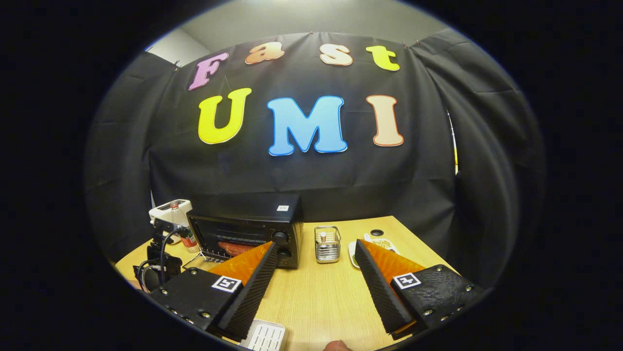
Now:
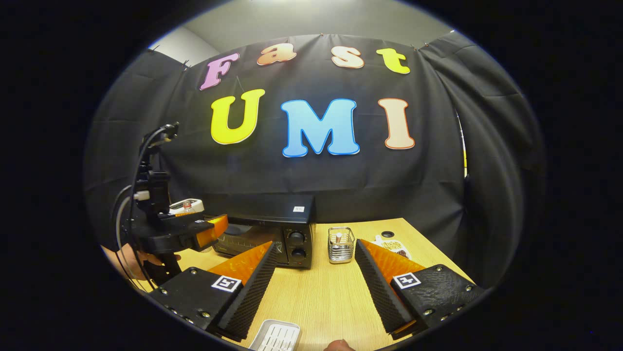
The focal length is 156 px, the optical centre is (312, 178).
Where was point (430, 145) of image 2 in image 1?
[420, 142]
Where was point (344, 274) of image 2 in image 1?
[332, 273]
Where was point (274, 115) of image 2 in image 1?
[261, 113]
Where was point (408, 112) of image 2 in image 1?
[396, 109]
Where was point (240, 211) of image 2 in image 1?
[226, 211]
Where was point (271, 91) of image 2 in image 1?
[258, 89]
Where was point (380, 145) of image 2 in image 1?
[368, 142]
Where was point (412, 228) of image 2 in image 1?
[402, 226]
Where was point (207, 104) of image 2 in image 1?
[195, 104]
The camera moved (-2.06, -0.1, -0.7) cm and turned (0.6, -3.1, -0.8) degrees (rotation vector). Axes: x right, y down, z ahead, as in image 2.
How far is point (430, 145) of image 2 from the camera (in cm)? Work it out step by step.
Match in image 1: (420, 142)
Lens distortion: too large to triangulate
Estimated depth ≈ 60.6 cm
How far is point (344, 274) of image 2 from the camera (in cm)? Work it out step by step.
Match in image 1: (332, 273)
Lens distortion: too large to triangulate
Estimated depth ≈ 34.8 cm
